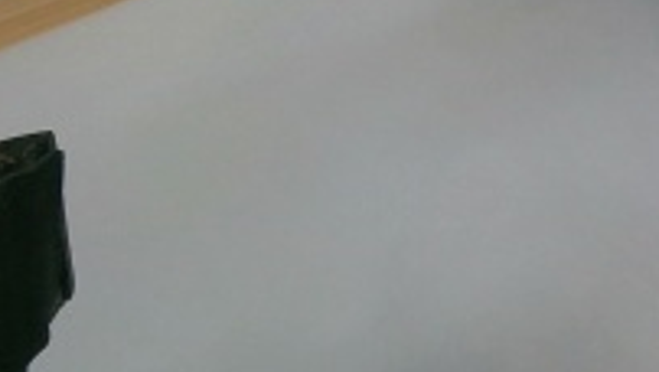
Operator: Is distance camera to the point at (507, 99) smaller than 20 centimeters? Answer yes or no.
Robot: no
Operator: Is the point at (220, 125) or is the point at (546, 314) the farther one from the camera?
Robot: point at (220, 125)
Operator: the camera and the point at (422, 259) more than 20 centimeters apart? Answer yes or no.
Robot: yes
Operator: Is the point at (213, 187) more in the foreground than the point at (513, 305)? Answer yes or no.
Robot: no
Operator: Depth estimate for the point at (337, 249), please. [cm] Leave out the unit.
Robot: 26.4
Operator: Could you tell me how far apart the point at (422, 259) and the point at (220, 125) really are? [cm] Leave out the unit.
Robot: 11.4
